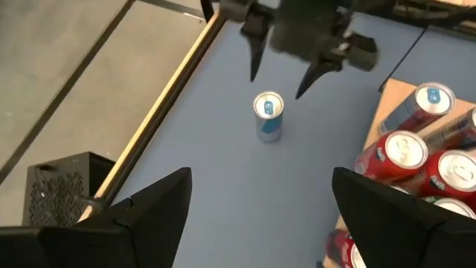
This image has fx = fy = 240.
the can at pixel (428, 103) forward offset from the jaw tips along the approach axis (centimeters)	23.8
the canned beverage at pixel (268, 103) left-right relation to gripper	right
the canned beverage at pixel (268, 103) forward offset from the jaw tips along the approach axis (centimeters)	31.8
the can at pixel (428, 103) left-right offset relative to the gripper (centimeters; count right as positive)	25.7
